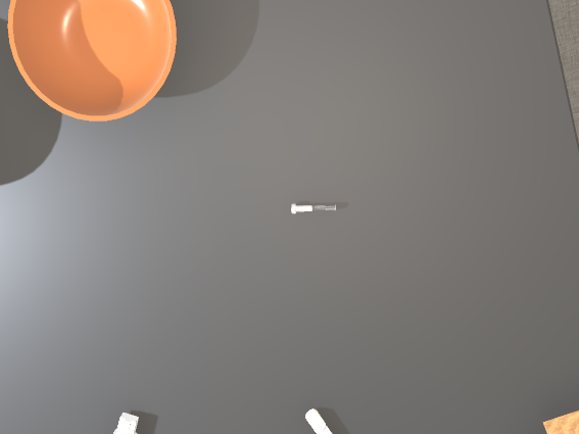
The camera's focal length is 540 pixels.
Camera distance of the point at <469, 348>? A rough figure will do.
Approx. 36 centimetres
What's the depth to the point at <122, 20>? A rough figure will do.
Approx. 32 centimetres
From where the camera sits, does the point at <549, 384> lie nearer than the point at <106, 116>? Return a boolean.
False
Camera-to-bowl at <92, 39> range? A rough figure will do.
Approx. 33 centimetres
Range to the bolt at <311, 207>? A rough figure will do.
Approx. 34 centimetres
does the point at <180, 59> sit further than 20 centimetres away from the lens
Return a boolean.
True
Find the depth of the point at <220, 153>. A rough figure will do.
Approx. 34 centimetres
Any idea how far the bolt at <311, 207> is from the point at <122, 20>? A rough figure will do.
Approx. 16 centimetres
